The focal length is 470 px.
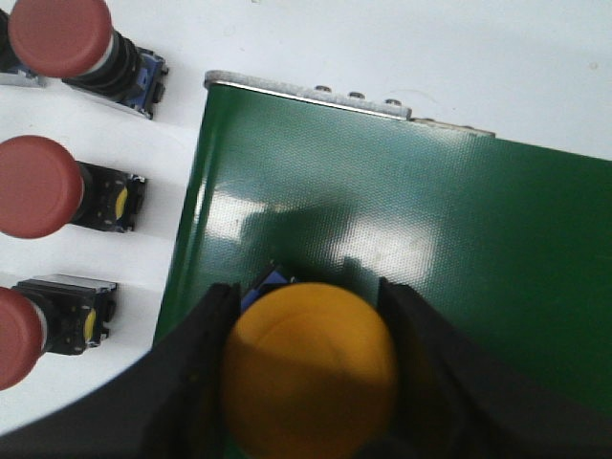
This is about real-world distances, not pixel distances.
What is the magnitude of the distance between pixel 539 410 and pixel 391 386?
3.8 centimetres

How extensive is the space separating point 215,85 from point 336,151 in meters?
0.052

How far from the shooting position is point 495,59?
24.8cm

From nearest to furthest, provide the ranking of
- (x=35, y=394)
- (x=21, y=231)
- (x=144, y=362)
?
(x=144, y=362), (x=21, y=231), (x=35, y=394)

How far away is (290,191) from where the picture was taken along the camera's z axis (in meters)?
0.176

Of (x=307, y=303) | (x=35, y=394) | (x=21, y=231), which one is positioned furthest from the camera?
(x=35, y=394)

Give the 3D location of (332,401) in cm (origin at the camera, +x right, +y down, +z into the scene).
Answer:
(0.5, 4.0, 9.8)

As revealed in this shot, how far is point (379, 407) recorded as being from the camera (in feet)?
0.325

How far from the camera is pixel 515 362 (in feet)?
0.566

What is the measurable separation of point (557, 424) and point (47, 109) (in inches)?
10.35

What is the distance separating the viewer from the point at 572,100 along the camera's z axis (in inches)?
9.71

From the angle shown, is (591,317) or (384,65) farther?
(384,65)

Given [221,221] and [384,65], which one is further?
[384,65]

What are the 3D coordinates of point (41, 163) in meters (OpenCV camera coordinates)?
(-0.096, -0.016, 0.170)

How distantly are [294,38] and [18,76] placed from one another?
138 mm

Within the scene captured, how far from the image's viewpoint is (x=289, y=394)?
9.8 centimetres

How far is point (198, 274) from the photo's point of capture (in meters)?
0.174

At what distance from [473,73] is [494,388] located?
0.682 ft

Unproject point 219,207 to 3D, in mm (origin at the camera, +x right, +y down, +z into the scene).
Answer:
(-33, 0, 176)

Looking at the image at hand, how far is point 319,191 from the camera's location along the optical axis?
0.576ft

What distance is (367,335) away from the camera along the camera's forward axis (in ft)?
0.338

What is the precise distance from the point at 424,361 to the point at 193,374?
43mm
